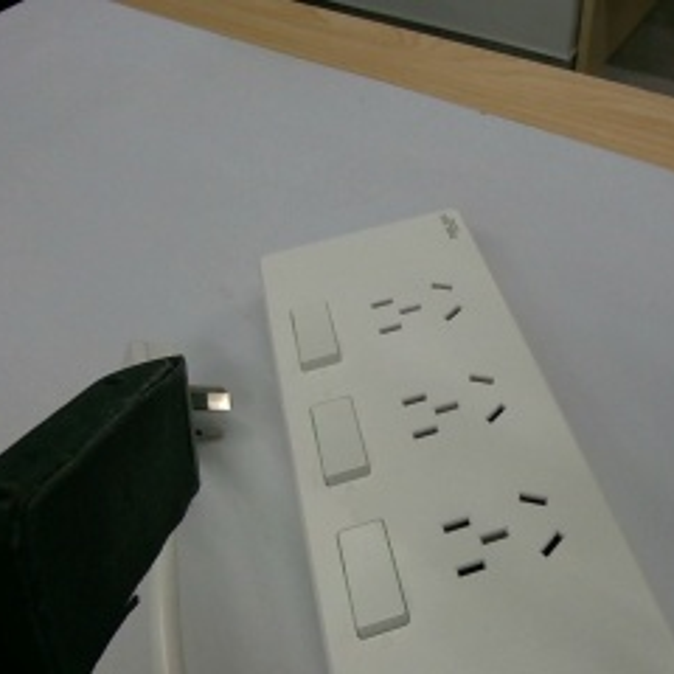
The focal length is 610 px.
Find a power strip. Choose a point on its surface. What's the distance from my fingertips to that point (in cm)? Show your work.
Where the fingertips would meet: pixel (471, 372), depth ≈ 11.2 cm
Power strip: pixel (478, 579), depth ≈ 16.2 cm
Forward = object depth - fingertip depth = 16.2 - 11.2 = 5.0 cm
Right of the fingertips ≈ 0.6 cm
Down from the fingertips ≈ 5.8 cm
Total distance = √(forward² + right² + down²) = √(5.0² + 0.6² + 5.8²) = 7.7 cm
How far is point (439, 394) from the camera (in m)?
0.20
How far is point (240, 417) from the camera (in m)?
0.23
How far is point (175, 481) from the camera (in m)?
0.08
